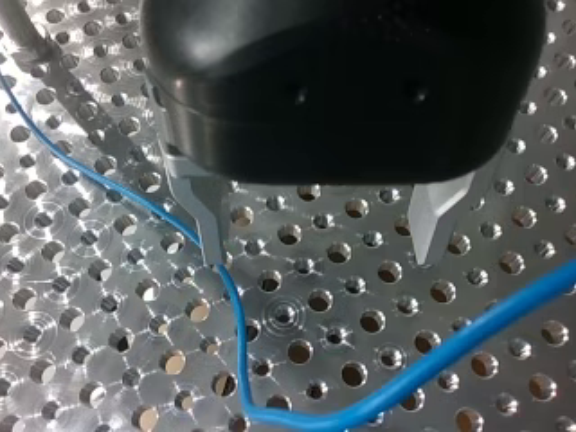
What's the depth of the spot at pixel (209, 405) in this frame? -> Roughly 0.185 m.
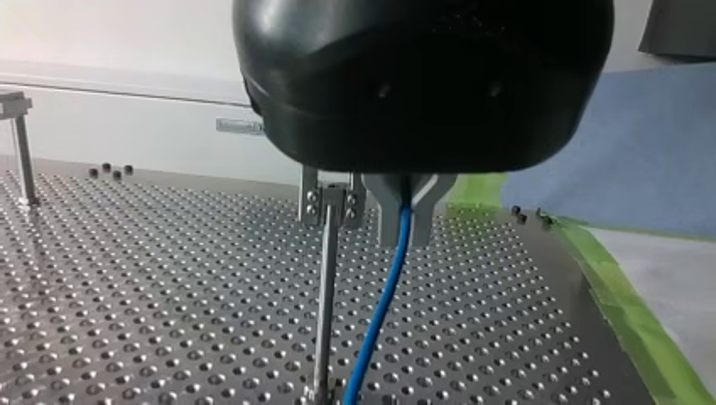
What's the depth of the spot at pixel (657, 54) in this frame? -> Roughly 1.135 m.
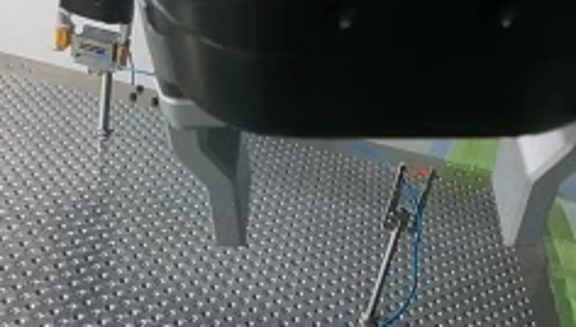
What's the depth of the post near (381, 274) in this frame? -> Roughly 0.673 m.
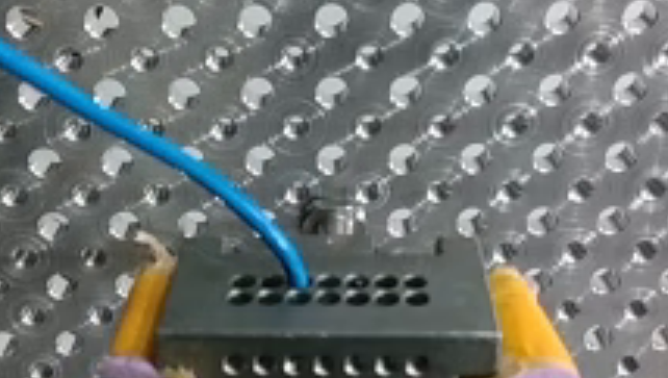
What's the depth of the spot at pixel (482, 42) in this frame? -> Roughly 0.243 m.
